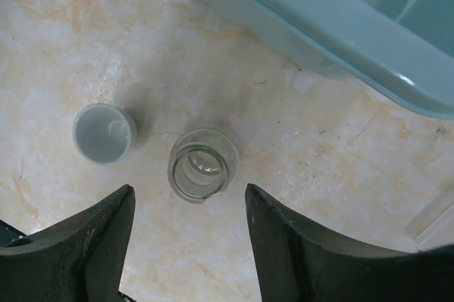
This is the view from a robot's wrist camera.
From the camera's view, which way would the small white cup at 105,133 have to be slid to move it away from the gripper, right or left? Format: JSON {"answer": "left"}
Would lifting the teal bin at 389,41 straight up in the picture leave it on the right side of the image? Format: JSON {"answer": "yes"}
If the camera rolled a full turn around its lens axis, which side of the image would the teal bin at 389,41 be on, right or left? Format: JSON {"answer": "right"}
